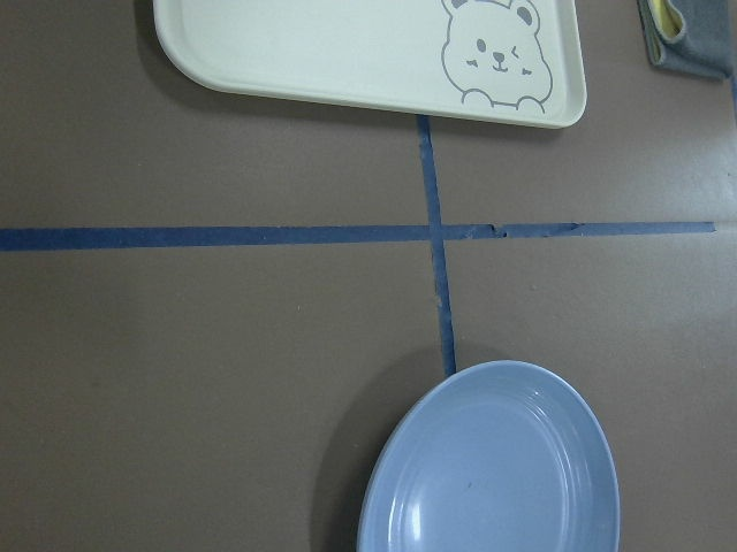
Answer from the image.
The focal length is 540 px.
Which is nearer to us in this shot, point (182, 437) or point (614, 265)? point (182, 437)
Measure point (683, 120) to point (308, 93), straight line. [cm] approx. 37.7 centimeters
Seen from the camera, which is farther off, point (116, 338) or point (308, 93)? point (308, 93)
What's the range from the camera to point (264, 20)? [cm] approx. 29.6 centimeters
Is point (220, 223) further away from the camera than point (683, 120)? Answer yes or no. no
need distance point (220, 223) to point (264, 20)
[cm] approx. 11.8 centimeters
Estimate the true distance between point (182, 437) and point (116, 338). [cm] approx. 5.6 centimeters
